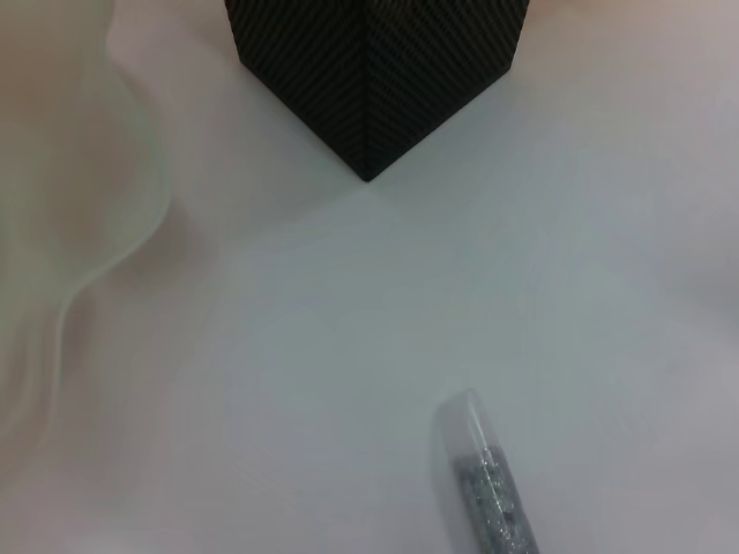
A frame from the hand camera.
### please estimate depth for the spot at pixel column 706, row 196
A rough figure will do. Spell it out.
twenty-three centimetres

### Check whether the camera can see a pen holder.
yes

